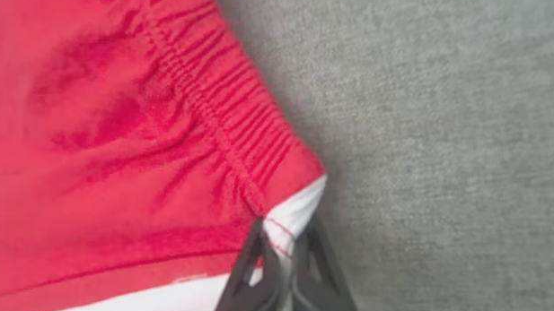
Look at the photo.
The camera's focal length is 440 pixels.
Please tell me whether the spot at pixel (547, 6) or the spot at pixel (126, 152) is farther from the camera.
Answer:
Looks like the spot at pixel (126, 152).
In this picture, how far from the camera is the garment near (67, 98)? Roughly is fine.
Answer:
That's 14 centimeters.
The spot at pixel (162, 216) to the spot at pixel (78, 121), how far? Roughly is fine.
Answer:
4 centimeters or so.
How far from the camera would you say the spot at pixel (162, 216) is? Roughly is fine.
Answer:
The depth is 13 centimeters.
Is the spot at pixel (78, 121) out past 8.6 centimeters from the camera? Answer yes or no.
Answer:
Yes
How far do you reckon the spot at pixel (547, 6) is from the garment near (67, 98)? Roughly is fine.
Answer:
That's roughly 13 centimeters.
